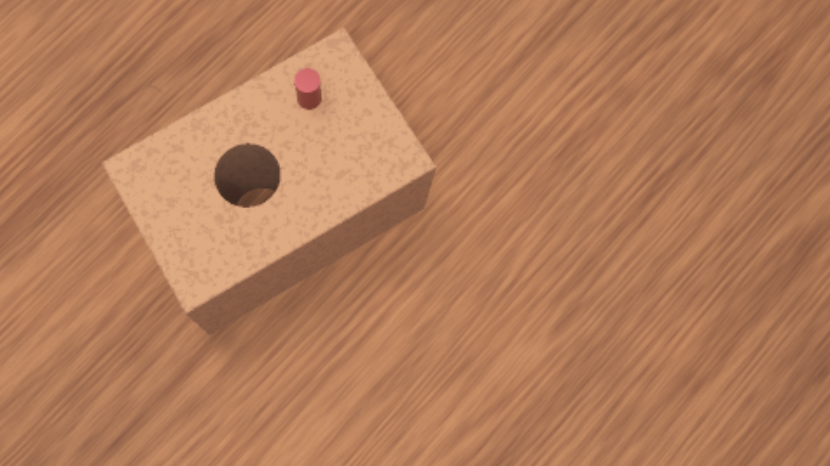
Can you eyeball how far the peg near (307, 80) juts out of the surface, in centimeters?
around 1.7 cm
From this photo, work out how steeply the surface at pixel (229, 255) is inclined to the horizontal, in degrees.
around 0 degrees
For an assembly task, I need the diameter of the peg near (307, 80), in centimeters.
around 0.9 cm
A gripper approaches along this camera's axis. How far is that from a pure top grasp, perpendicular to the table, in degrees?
around 14 degrees
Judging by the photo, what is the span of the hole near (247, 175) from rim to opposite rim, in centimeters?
around 2.3 cm
